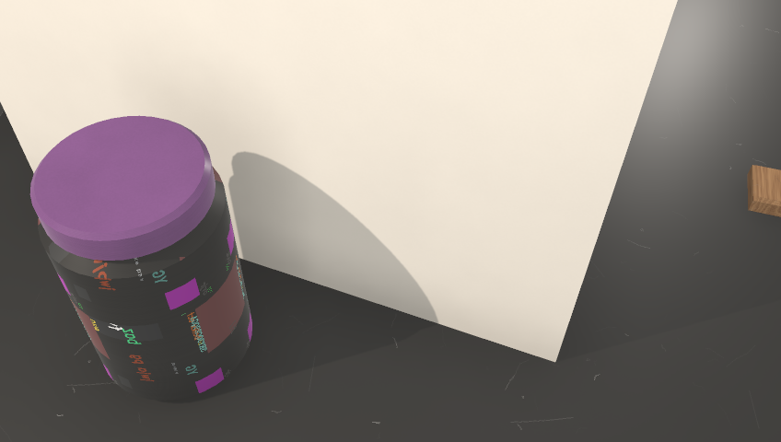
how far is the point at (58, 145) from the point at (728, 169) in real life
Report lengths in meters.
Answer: 0.371
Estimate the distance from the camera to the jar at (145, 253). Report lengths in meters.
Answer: 0.279
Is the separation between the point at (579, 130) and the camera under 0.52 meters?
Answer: yes
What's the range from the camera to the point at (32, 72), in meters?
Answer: 0.363
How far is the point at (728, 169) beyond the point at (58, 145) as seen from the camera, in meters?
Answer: 0.165
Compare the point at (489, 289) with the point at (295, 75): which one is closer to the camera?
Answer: point at (295, 75)
